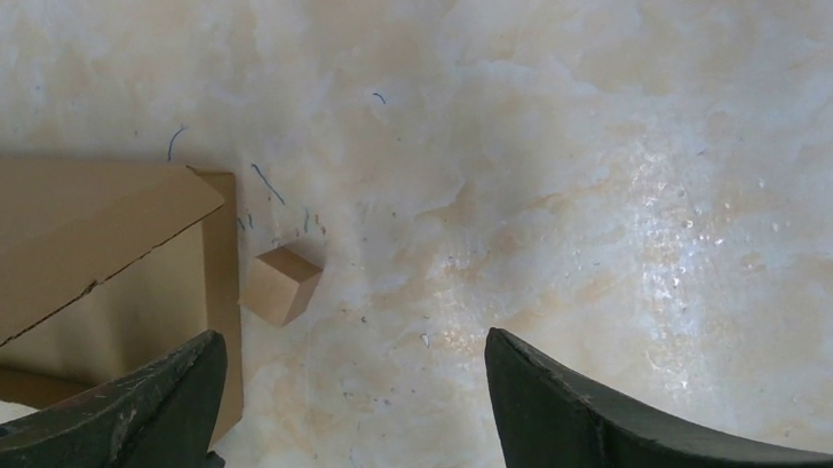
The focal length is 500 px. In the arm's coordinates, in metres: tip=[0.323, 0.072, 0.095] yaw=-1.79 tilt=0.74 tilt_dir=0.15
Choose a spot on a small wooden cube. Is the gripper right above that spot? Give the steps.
Small wooden cube: pixel (282, 274)
Where the gripper would land: (414, 285)
Offset right in the image ~ -0.053 m
Offset up in the image ~ 0.007 m
Image right, in the arm's axes = (cos(yaw), sin(yaw)) = (cos(-1.79), sin(-1.79)) = (-0.217, -0.976)
Image up, in the arm's axes = (-sin(yaw), cos(yaw)) = (0.976, -0.217)
Move = offset right * image right + offset up * image up = -0.053 * (-0.217, -0.976) + 0.007 * (0.976, -0.217) = (0.018, 0.050) m
New position = tip + move = (0.323, 0.072) + (0.018, 0.050) = (0.341, 0.122) m
Distance to move = sqrt(0.018**2 + 0.050**2) = 0.053 m
Lined up (within 0.02 m)? 0.053 >= 0.02, so no
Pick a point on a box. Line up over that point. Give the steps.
Box: pixel (60, 261)
Where the gripper would land: (414, 285)
Offset right in the image ~ -0.092 m
Offset up in the image ~ 0.022 m
Image right, in the arm's axes = (cos(yaw), sin(yaw)) = (cos(-1.79), sin(-1.79)) = (-0.217, -0.976)
Image up, in the arm's axes = (-sin(yaw), cos(yaw)) = (0.976, -0.217)
Move = offset right * image right + offset up * image up = -0.092 * (-0.217, -0.976) + 0.022 * (0.976, -0.217) = (0.041, 0.085) m
New position = tip + move = (0.323, 0.072) + (0.041, 0.085) = (0.364, 0.157) m
Distance to move = sqrt(0.041**2 + 0.085**2) = 0.094 m
Lined up to begin with (within 0.02 m)? 0.094 >= 0.02, so no
